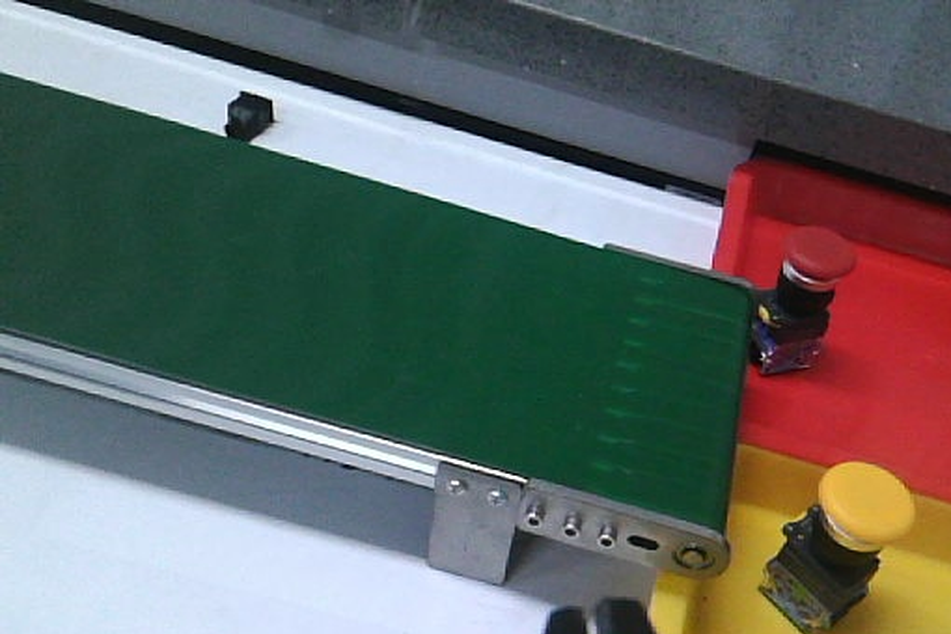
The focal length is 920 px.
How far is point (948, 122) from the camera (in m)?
0.540
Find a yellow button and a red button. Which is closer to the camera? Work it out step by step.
Yellow button: pixel (868, 504), depth ≈ 35.3 cm
Red button: pixel (817, 252), depth ≈ 46.1 cm
Comparison: 35.3 < 46.1
Answer: yellow button
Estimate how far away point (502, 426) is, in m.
0.356
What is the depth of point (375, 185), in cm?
43.8
